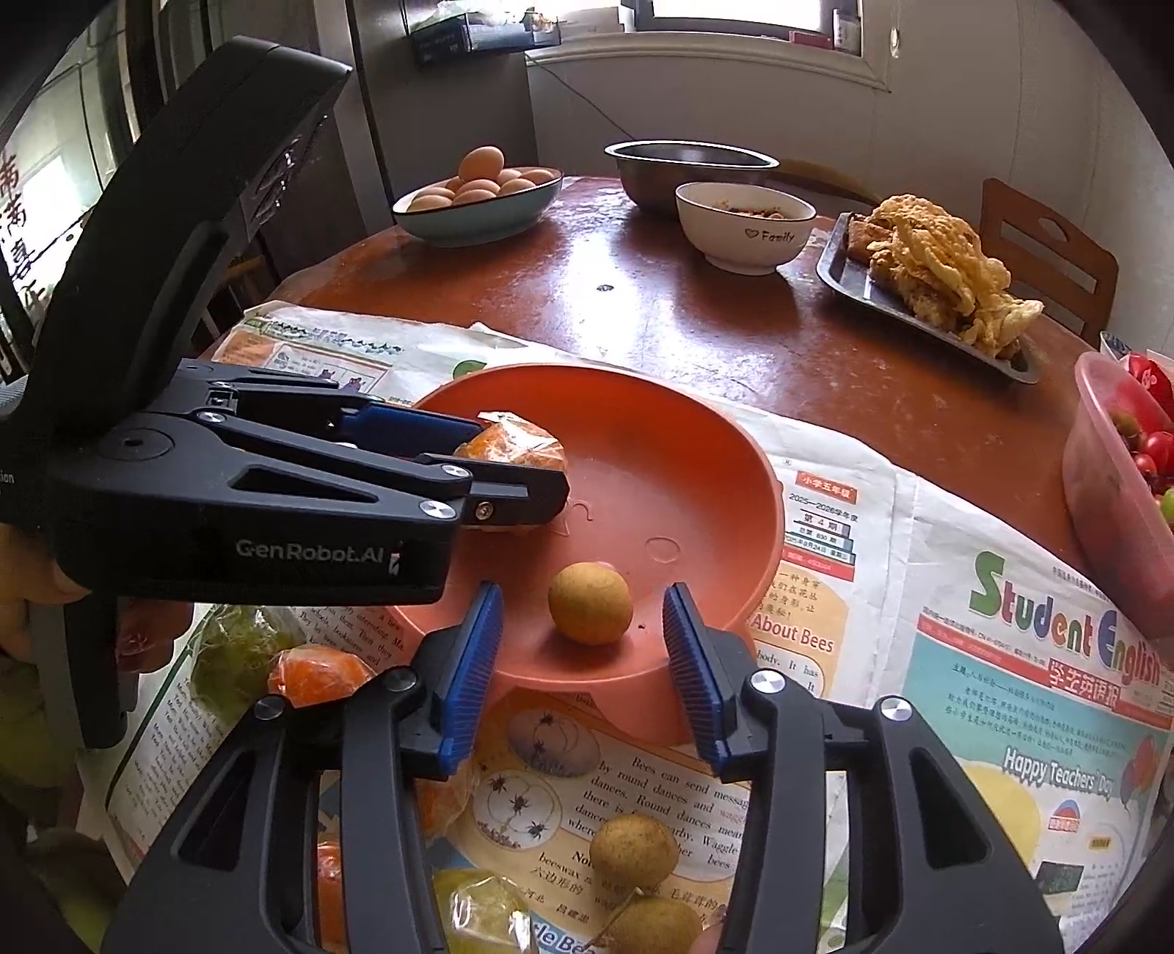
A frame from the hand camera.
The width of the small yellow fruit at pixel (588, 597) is 2.6 centimeters.
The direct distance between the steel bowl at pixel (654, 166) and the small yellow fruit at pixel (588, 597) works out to 39.7 centimeters.
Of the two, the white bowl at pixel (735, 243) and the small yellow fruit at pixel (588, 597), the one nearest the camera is the small yellow fruit.
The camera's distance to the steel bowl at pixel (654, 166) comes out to 34.1 centimeters.
